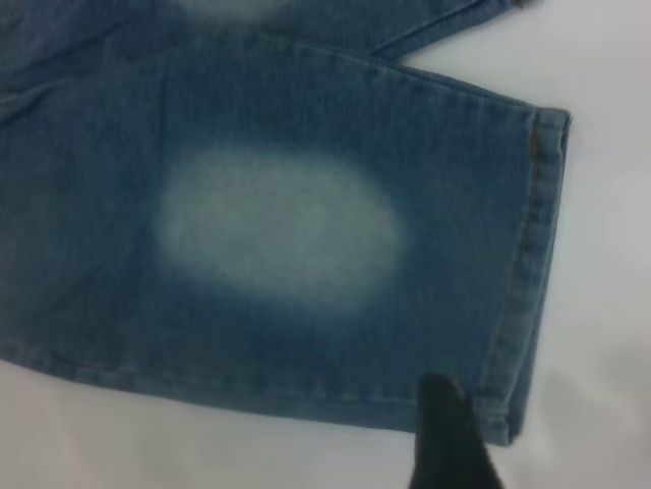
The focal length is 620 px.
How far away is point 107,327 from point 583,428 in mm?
293

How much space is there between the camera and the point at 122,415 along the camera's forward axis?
1.340 feet

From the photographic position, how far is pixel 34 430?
16.92 inches

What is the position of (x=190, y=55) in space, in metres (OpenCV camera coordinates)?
(-0.085, -0.128, 0.411)

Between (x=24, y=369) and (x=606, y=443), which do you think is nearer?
(x=606, y=443)

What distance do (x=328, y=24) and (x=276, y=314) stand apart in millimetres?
185

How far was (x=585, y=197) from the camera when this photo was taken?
13.26 inches

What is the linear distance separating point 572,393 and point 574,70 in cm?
17.7

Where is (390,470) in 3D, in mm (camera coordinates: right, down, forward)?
(39, 123, 347)

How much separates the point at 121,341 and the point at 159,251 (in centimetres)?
6.4

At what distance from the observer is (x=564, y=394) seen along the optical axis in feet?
1.07

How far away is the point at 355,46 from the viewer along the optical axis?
0.39 meters

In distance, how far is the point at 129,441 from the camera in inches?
15.88

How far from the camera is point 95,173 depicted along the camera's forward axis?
0.43m

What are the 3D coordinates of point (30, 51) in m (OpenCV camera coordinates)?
(-0.219, -0.150, 0.472)

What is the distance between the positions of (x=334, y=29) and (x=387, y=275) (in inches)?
6.32

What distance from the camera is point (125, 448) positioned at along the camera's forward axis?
40.3 cm

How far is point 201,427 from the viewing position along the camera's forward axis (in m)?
0.39

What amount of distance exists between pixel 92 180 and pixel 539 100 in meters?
0.29
